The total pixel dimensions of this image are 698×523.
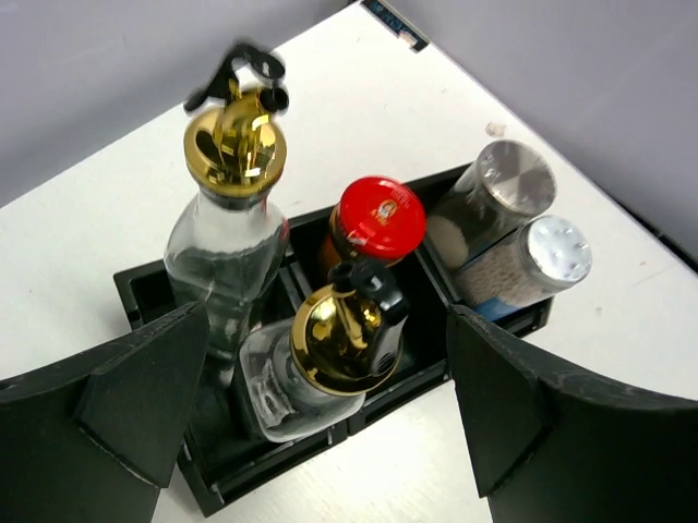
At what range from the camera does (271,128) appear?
0.443 feet

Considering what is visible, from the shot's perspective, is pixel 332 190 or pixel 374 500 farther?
pixel 332 190

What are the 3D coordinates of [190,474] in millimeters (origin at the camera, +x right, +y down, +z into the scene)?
(-98, 136, 276)

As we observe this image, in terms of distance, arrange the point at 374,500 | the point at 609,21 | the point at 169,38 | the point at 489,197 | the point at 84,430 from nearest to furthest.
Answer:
the point at 84,430 → the point at 489,197 → the point at 374,500 → the point at 169,38 → the point at 609,21

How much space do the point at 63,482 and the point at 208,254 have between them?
0.408 ft

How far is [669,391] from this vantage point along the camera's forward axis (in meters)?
0.49

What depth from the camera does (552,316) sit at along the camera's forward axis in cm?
48.7

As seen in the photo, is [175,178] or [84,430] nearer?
[84,430]

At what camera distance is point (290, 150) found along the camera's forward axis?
0.47 meters

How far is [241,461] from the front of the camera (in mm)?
332

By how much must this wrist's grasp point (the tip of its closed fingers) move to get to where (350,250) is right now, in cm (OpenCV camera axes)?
(1.2, -2.8, 15.7)

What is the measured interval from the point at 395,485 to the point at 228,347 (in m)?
0.20

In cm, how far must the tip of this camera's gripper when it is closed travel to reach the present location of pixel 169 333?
5.3

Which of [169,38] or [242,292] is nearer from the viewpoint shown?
[242,292]

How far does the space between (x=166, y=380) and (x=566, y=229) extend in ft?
1.04

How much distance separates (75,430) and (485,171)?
312mm

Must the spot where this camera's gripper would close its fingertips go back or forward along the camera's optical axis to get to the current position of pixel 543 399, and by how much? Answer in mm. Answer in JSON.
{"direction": "back", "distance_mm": 72}

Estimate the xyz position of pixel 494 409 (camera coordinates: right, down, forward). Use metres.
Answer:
(0.036, 0.034, 0.101)

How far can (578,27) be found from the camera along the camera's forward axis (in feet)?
1.66

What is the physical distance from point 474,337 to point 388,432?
0.30m

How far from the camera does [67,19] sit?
33.6 centimetres

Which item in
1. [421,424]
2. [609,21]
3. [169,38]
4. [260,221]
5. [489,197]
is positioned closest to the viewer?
[260,221]

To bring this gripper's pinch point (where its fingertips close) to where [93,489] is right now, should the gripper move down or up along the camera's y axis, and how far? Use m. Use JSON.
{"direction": "down", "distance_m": 0.027}

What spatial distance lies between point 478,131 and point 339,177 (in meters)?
0.22

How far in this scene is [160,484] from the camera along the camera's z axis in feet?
0.37

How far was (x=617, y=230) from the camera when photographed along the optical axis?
0.57 meters

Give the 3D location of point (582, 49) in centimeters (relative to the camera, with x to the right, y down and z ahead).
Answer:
(29.6, -26.4, 51.7)
